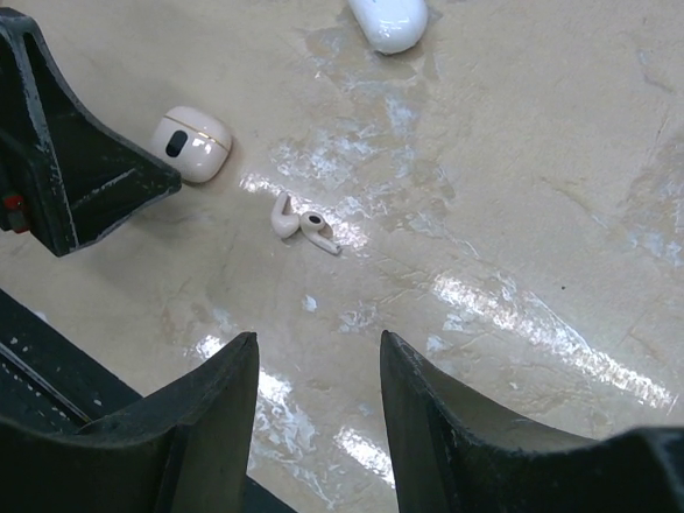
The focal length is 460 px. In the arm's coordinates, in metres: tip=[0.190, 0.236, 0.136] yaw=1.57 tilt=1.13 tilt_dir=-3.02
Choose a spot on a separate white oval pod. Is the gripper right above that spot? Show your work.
Separate white oval pod: at (394, 23)
Going straight down, the gripper lands at: (374, 366)
Offset right in the image ≈ 0.023 m
Offset up in the image ≈ 0.202 m
Image right, in the arm's axes = (cos(yaw), sin(yaw)) = (cos(1.57), sin(1.57)) = (0.001, 1.000)
Image up, in the arm's axes = (-sin(yaw), cos(yaw)) = (-1.000, 0.001)
Move = offset right × image right + offset up × image up = 0.023 × (0.001, 1.000) + 0.202 × (-1.000, 0.001) = (-0.202, 0.023) m
Target = tip + move = (0.190, 0.236) + (-0.202, 0.023) = (-0.012, 0.259) m
Length of the move = √((-0.202)² + 0.023²) = 0.203 m
Lined up (within 0.02 m)? 0.203 ≥ 0.02, so no
